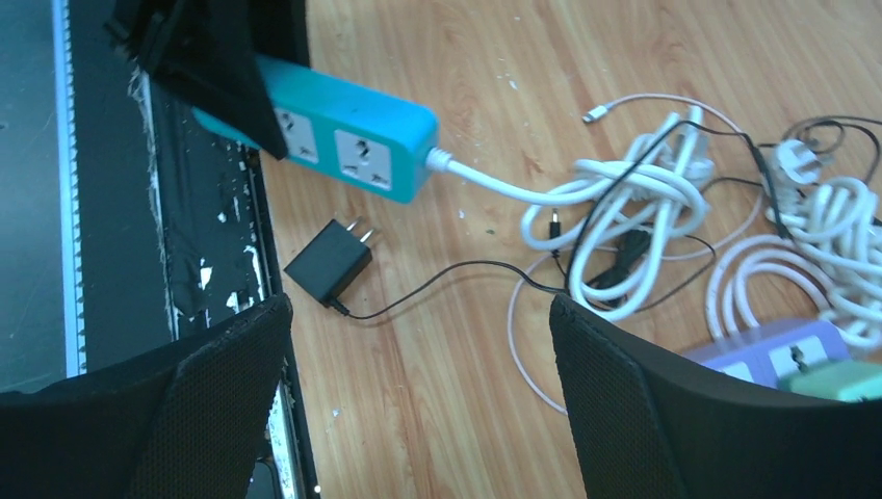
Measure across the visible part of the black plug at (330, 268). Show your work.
True span ≈ 4.8 cm
Endpoints: (309, 293), (358, 236)
Span in pixels = √((358 − 309)² + (293 − 236)²) = 75 px
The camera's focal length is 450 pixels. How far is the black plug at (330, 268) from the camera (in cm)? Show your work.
Depth = focal length × true span ÷ span in pixels = 450 × 4.8 ÷ 75 = 28.8 cm
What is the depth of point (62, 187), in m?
0.319
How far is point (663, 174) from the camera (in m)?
0.277
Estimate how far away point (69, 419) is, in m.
0.059
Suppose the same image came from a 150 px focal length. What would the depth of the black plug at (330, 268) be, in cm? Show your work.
Depth = focal length × true span ÷ span in pixels = 150 × 4.8 ÷ 75 = 9.6 cm
